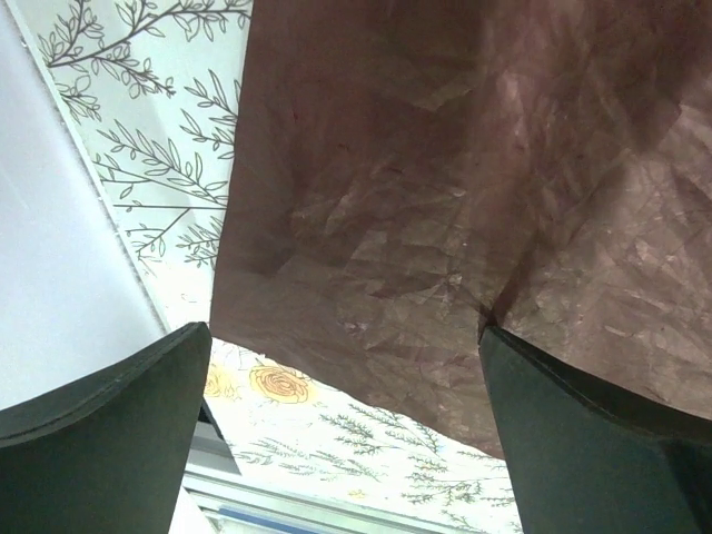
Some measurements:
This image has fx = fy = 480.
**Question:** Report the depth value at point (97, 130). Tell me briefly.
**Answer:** The camera sees point (97, 130) at a depth of 5.3in.

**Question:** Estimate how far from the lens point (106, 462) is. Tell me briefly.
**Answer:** From the viewpoint of this photo, point (106, 462) is 3.4in away.

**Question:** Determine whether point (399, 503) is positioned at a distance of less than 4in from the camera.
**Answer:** No

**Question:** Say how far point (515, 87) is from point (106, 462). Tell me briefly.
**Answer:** The vector from point (515, 87) to point (106, 462) has a length of 4.2in.

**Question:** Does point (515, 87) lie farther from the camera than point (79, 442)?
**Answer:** Yes

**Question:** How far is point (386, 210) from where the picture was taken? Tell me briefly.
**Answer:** The camera sees point (386, 210) at a depth of 5.0in.

